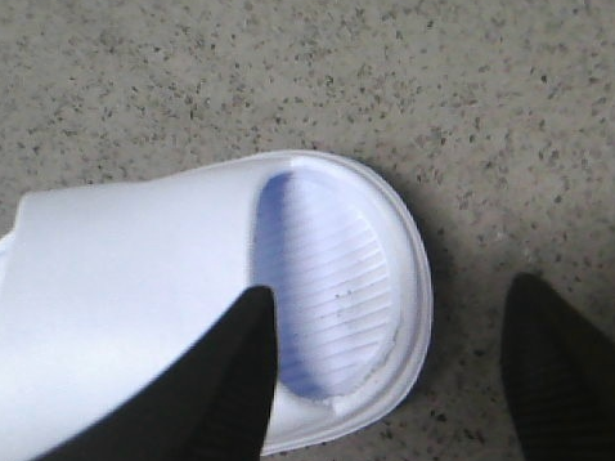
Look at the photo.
forward distance from the jaw tips along the gripper's axis to the slipper at x=110, y=277 (m) = 0.067
L/R of the slipper at x=110, y=277 w.r.t. gripper = left
